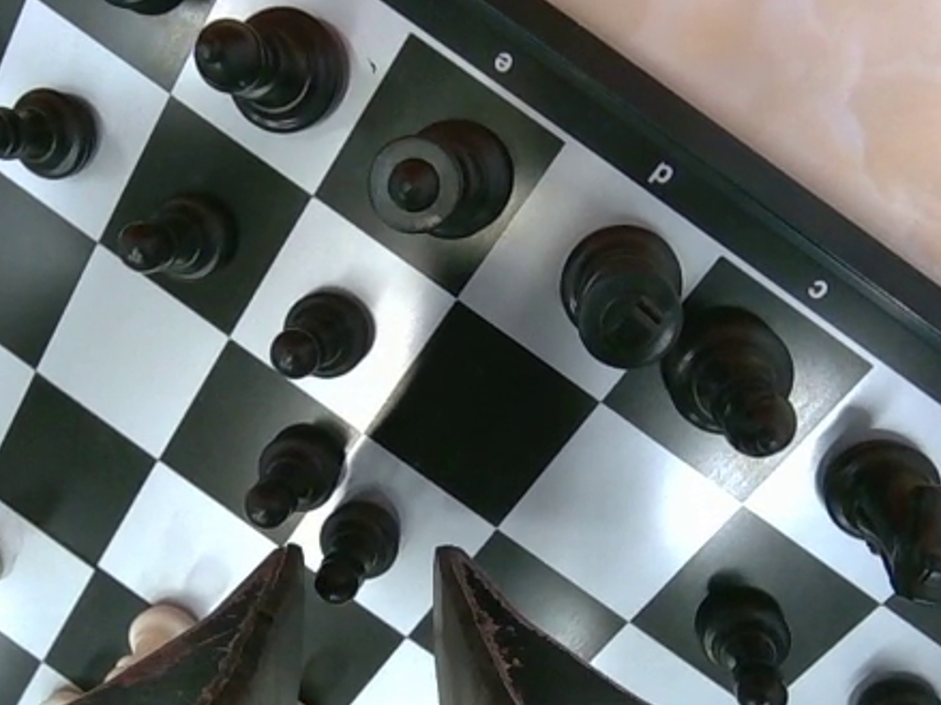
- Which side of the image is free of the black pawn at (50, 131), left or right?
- right
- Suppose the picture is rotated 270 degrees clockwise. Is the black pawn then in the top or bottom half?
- bottom
